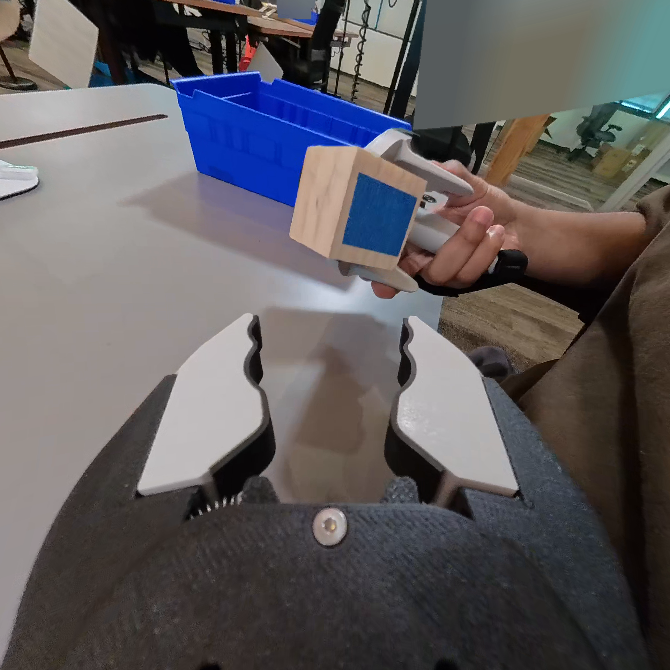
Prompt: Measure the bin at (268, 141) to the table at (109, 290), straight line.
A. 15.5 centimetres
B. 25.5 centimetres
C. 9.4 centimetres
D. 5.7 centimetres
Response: B

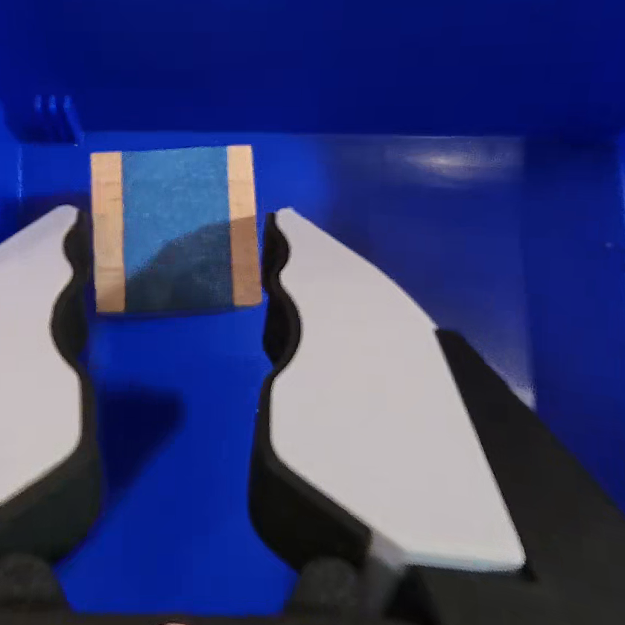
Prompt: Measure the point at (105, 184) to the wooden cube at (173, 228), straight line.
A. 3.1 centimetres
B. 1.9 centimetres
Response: B

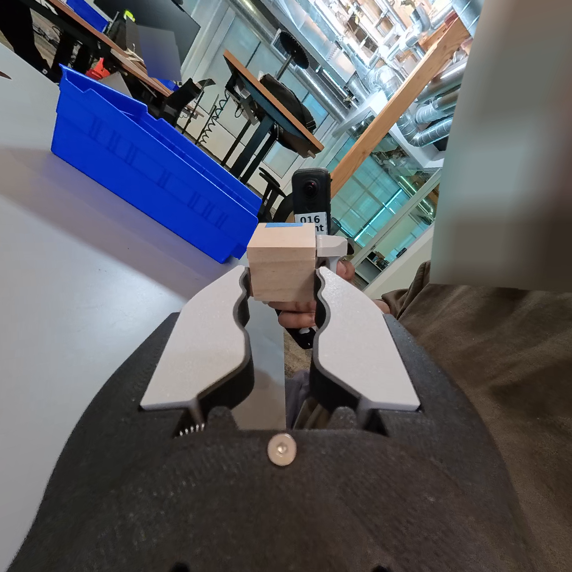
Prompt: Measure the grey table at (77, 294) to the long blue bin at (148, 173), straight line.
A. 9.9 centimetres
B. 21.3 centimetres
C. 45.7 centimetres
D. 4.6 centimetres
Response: B

